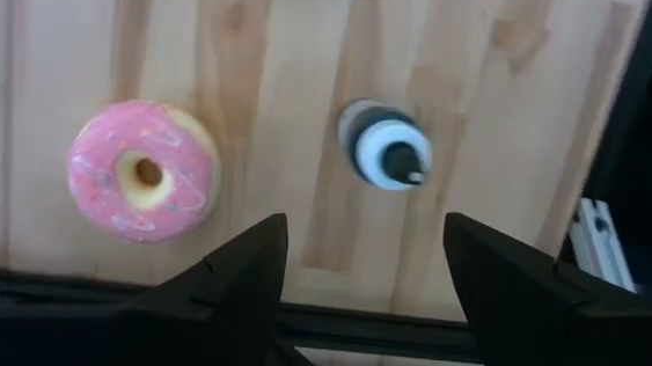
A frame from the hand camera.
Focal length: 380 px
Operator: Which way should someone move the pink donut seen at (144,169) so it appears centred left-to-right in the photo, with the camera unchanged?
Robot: Right.
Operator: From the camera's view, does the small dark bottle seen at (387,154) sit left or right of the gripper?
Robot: Right.
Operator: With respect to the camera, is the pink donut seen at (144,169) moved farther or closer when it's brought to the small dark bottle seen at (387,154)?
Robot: Closer.
